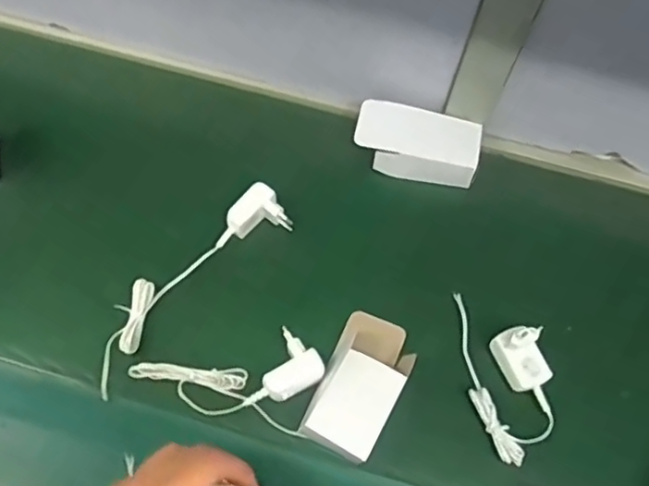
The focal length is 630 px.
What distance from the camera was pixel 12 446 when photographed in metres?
0.602

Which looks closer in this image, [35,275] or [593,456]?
[593,456]

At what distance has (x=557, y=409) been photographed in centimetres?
65.8

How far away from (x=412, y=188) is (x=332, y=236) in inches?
4.80

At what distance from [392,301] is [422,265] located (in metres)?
0.060

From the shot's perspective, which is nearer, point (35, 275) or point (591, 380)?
point (591, 380)

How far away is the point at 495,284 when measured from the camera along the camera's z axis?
29.93 inches

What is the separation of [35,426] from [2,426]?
32 mm

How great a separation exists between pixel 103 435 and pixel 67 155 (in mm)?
345

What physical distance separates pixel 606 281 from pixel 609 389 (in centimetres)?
12.2

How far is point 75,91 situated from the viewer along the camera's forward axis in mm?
754

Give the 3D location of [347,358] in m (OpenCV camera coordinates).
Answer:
(0.022, 0.114, 0.620)

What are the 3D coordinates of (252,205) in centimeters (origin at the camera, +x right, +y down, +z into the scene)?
(-7.9, -4.1, 69.6)

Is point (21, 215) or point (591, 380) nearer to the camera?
point (591, 380)

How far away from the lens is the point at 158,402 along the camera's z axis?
613 millimetres

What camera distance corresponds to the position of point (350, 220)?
830 millimetres

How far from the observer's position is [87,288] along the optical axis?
0.763 meters

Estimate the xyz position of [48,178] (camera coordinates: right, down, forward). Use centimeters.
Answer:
(-33.2, -7.7, 76.0)

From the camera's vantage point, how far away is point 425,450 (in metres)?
0.735

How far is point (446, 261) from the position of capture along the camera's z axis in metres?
0.791

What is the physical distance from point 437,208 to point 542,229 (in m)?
0.129

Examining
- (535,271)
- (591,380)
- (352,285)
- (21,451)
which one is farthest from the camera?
(352,285)

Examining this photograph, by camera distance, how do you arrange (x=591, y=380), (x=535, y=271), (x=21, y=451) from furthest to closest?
(x=535, y=271), (x=591, y=380), (x=21, y=451)
